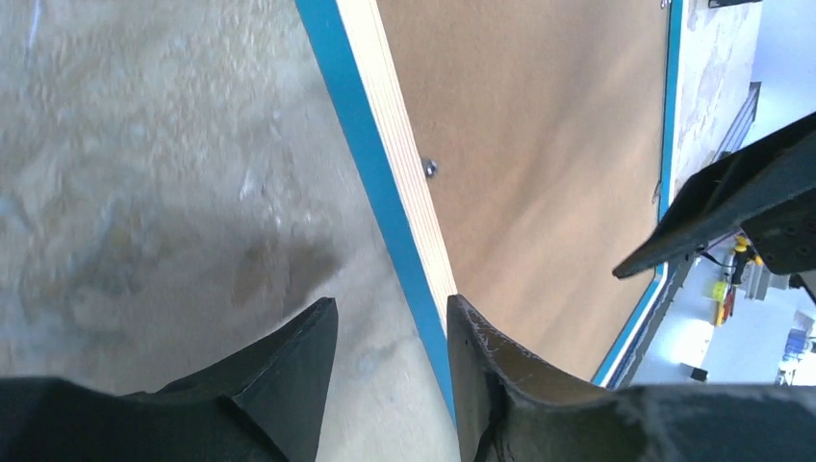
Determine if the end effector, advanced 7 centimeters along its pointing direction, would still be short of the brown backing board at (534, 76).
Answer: yep
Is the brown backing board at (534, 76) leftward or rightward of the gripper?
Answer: The brown backing board at (534, 76)? right.
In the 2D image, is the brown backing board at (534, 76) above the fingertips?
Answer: Yep.
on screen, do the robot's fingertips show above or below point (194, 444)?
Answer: The robot's fingertips appear above point (194, 444) in the frame.
